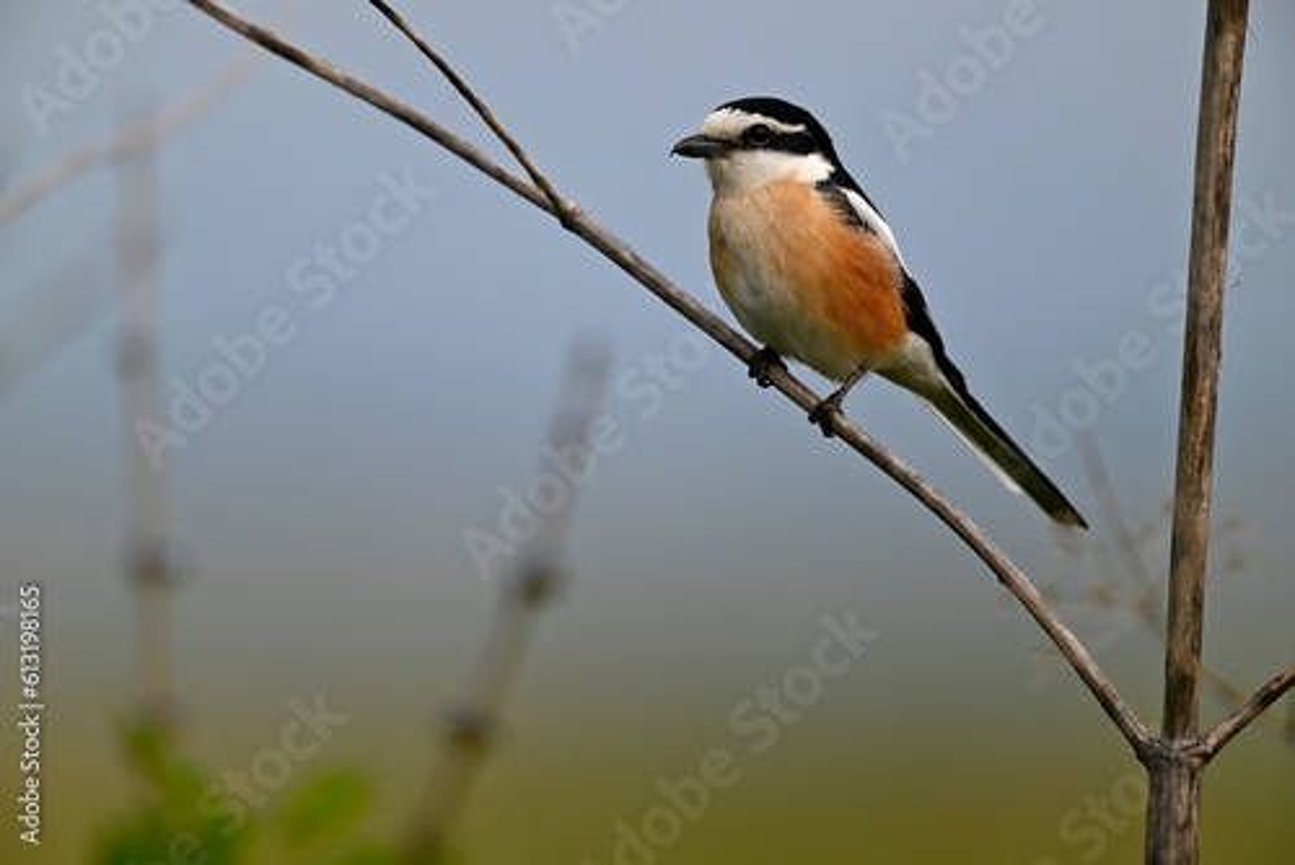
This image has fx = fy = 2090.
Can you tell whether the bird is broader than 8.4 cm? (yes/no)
no

